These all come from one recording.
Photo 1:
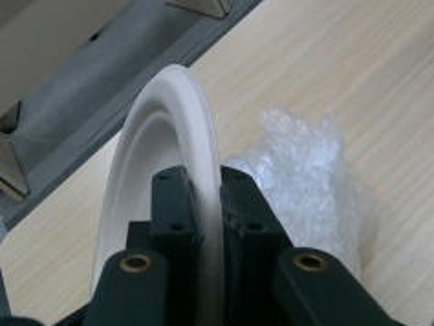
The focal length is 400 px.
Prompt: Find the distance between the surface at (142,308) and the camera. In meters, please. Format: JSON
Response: {"answer_m": 0.059}

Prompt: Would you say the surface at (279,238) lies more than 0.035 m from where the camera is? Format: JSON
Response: {"answer": true}

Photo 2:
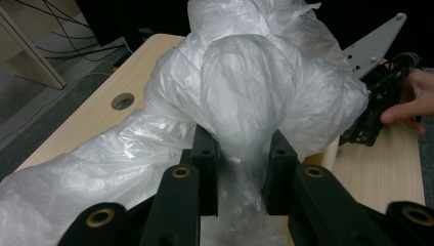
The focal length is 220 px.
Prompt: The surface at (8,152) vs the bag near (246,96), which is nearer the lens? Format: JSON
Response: {"answer": "bag near (246,96)"}

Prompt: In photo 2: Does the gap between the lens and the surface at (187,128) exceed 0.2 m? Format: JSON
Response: {"answer": false}

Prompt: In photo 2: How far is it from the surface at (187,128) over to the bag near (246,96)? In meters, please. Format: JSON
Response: {"answer_m": 0.054}

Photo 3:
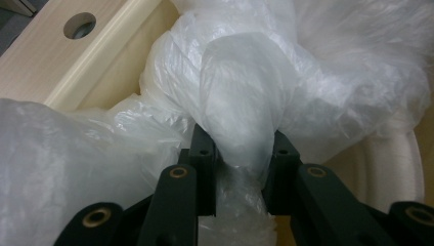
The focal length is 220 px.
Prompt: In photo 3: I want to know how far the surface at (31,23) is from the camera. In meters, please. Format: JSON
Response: {"answer_m": 0.336}

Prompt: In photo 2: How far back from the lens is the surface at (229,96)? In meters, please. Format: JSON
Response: {"answer_m": 0.089}

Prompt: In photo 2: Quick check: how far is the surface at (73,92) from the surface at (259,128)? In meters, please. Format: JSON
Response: {"answer_m": 1.773}

